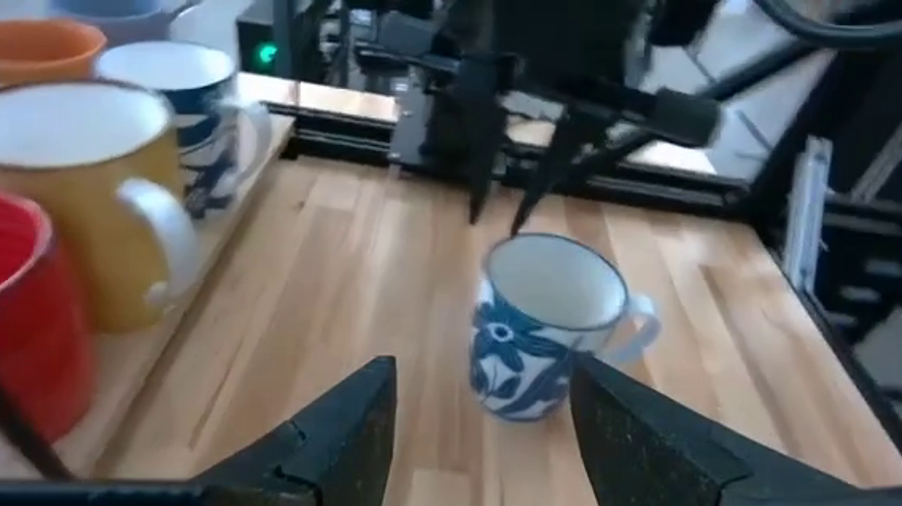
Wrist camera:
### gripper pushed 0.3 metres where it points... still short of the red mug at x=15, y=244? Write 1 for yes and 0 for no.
0

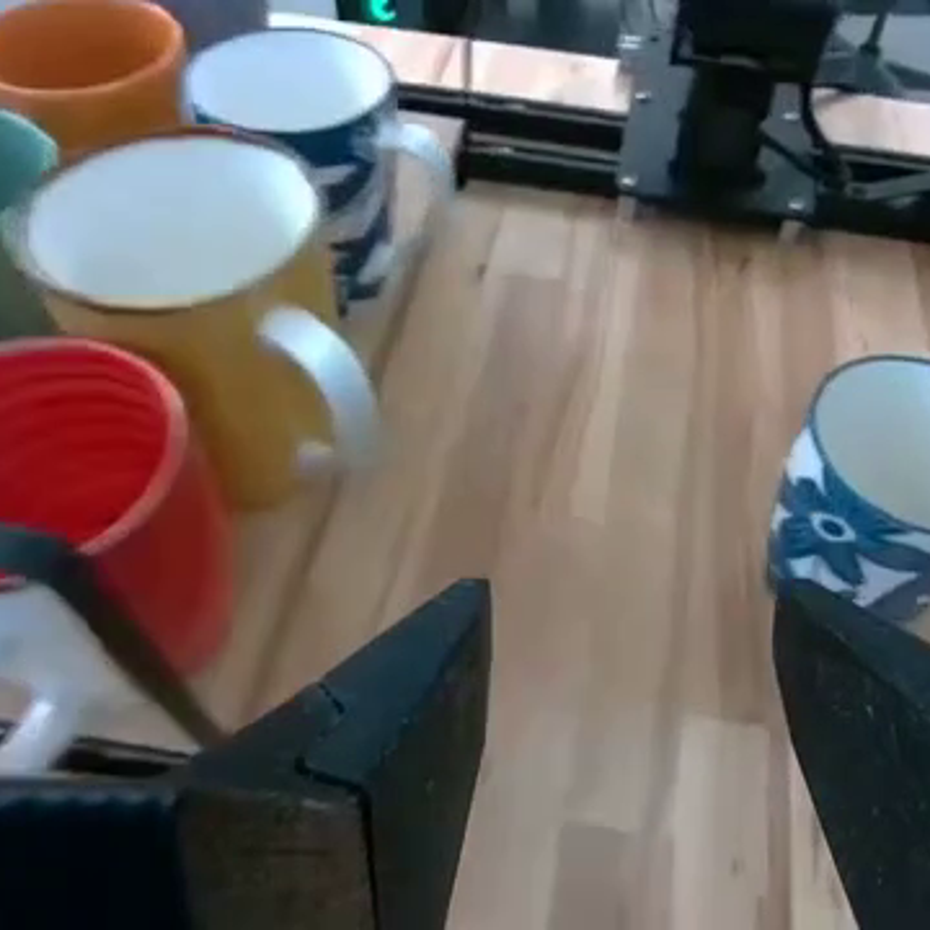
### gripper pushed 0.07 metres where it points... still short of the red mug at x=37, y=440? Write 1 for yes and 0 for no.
1

